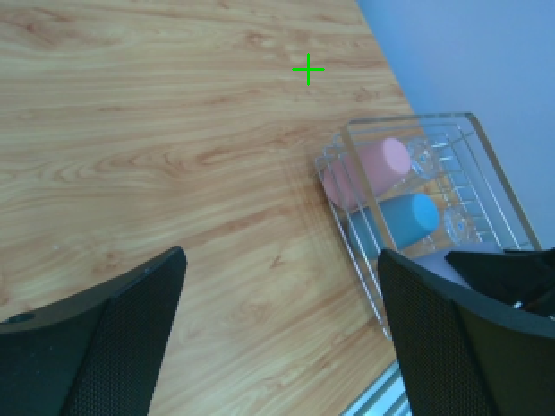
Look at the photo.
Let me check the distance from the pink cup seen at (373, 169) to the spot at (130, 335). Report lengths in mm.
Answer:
378 millimeters
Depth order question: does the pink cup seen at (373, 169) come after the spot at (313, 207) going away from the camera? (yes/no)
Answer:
no
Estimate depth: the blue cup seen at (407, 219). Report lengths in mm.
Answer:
413 millimeters
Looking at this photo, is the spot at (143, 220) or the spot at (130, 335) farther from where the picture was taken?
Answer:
the spot at (143, 220)
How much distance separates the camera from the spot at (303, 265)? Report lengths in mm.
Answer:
461 millimeters
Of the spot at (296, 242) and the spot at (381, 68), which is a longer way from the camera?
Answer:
the spot at (381, 68)
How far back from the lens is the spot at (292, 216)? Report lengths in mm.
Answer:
479 millimeters
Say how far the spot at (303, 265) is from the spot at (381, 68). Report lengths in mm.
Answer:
531 millimeters
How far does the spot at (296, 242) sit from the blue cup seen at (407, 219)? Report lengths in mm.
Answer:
148 millimeters
